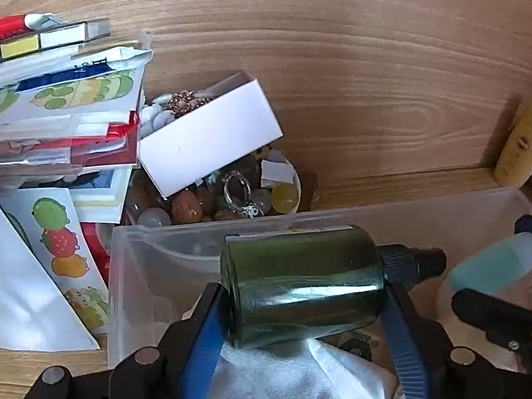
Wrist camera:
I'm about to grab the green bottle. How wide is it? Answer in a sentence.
It measures about 0.036 metres.
